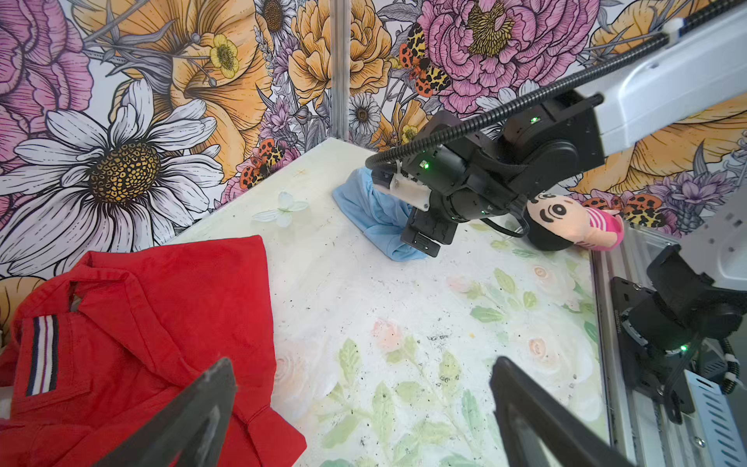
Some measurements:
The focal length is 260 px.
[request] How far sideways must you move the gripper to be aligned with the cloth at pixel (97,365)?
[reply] Roughly 295 millimeters to the left.
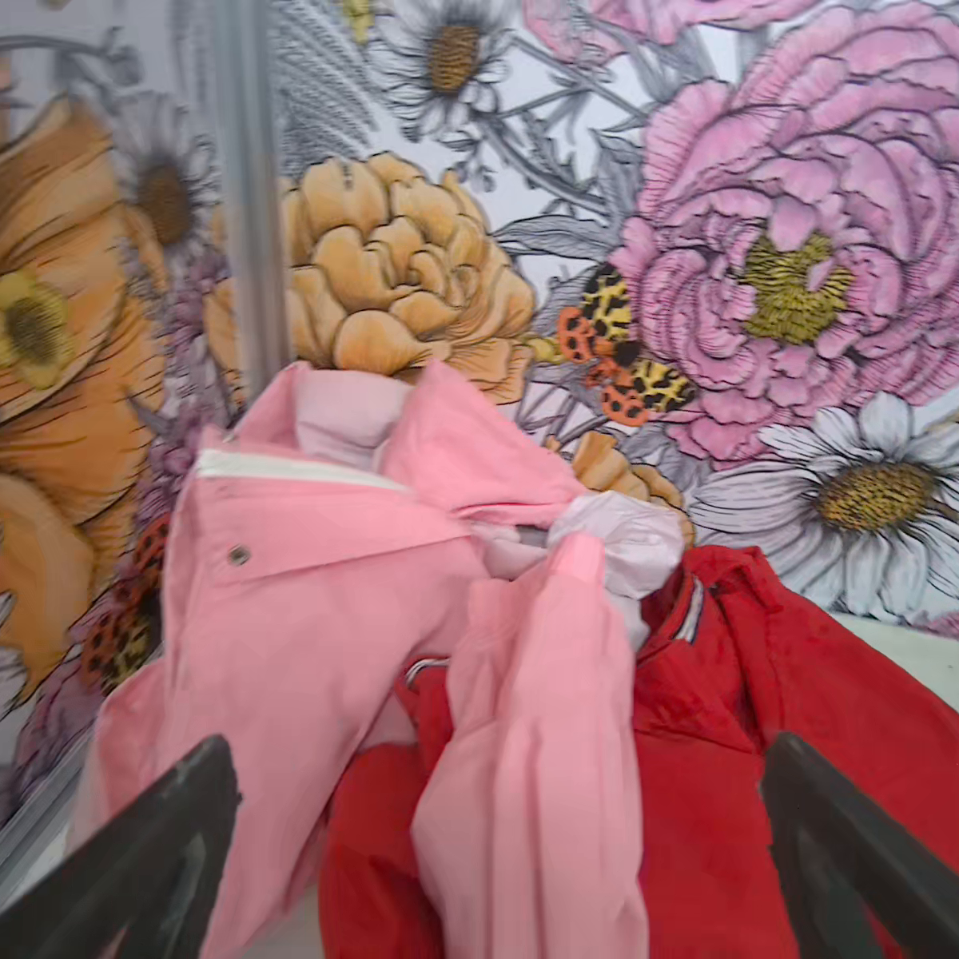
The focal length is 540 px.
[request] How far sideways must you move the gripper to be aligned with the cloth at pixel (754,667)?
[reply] Roughly 209 millimeters to the right.
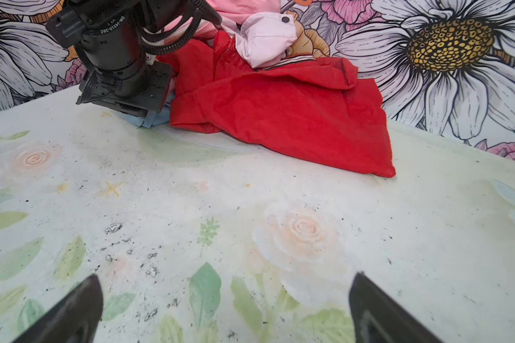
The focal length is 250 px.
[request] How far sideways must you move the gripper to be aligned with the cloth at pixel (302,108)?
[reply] Roughly 126 millimeters to the right.
